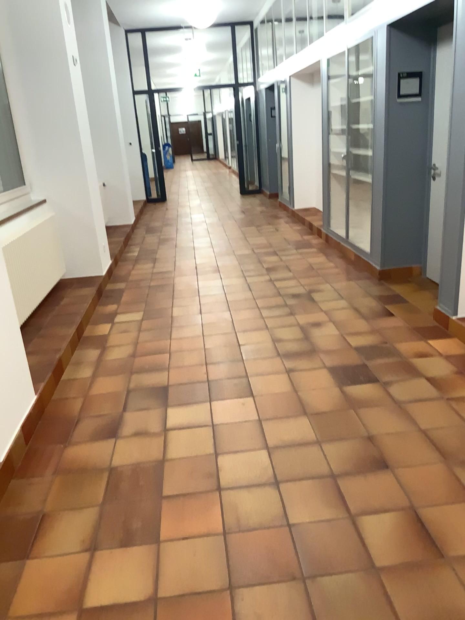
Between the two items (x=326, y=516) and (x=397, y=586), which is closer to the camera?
(x=397, y=586)

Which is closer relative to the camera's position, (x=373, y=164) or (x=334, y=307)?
(x=334, y=307)

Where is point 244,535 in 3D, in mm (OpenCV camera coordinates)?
(50, 878, 1955)

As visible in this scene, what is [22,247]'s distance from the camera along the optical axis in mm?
3885

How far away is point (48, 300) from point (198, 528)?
9.82 feet

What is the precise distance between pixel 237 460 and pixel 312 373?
96 cm

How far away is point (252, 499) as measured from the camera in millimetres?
2145

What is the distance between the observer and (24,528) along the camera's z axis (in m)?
2.08

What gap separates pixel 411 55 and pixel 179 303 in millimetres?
2885

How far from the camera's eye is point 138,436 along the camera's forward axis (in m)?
2.65

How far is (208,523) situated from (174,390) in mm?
1154

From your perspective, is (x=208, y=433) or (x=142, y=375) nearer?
(x=208, y=433)

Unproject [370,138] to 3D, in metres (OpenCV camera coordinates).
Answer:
(1.30, -1.54, 4.82)

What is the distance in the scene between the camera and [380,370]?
3137mm

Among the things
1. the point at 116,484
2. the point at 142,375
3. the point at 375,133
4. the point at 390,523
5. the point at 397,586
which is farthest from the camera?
the point at 375,133

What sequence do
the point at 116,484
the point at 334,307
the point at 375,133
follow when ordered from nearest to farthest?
1. the point at 116,484
2. the point at 334,307
3. the point at 375,133

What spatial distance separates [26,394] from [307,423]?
1.46 meters

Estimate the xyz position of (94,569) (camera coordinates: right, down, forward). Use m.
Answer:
(-0.49, 0.96, 1.86)

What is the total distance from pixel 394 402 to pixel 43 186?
3.70 meters

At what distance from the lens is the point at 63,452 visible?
8.38 ft

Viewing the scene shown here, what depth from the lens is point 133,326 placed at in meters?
4.18

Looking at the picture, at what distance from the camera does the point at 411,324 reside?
380 cm

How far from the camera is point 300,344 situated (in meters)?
3.62
